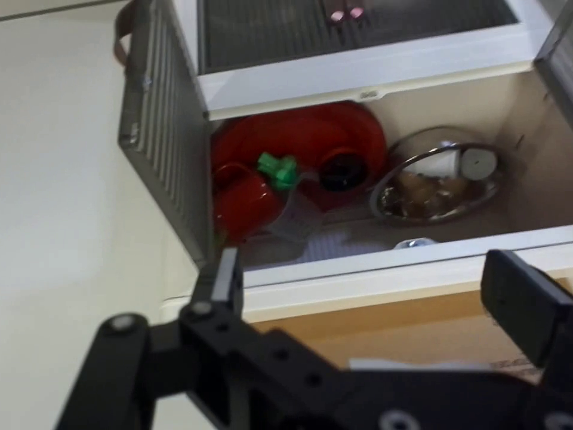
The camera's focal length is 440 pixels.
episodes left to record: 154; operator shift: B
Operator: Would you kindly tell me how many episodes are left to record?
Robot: 154 episodes
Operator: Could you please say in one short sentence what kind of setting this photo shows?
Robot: It shows an open cabinet compartment with household items stored inside.
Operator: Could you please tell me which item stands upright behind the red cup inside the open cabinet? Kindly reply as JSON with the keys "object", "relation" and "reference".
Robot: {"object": "red plate", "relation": "behind", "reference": "red cup"}
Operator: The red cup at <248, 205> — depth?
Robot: 603 millimetres
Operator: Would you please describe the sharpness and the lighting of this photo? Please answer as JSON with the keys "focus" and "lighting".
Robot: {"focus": "slightly blurry", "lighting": "somewhat dim inside the compartment, brighter on the pale surface at the left"}
